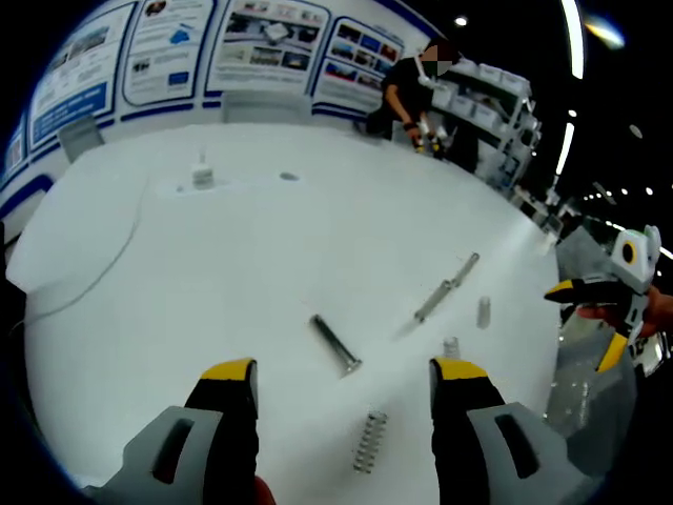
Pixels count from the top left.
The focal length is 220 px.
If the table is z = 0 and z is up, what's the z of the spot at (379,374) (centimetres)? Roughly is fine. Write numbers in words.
Zero centimetres

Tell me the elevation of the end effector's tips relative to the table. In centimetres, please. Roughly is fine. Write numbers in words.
Six centimetres

